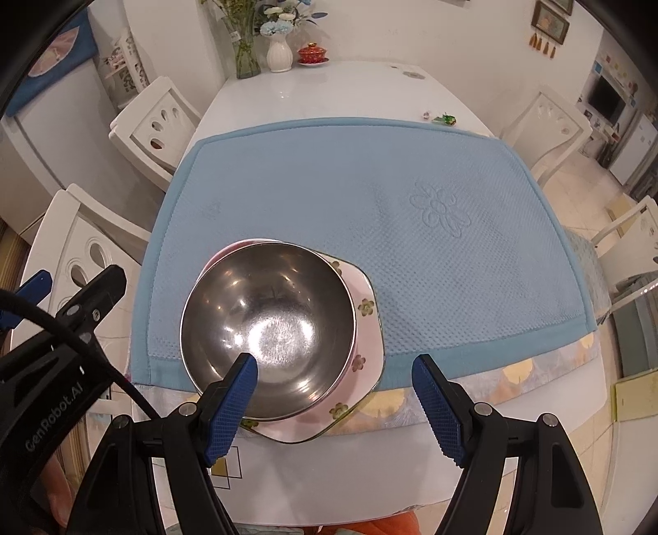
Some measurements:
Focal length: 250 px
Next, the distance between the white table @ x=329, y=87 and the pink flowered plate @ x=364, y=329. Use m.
Close to 0.670 m.
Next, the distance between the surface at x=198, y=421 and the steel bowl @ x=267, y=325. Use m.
Close to 0.104 m.
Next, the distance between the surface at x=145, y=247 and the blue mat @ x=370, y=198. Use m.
Close to 0.428 m.
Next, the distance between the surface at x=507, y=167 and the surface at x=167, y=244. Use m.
Close to 0.635 m.
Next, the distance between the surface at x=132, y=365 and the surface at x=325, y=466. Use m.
Close to 0.261 m.
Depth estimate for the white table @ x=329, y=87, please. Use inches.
Close to 20.8 in.
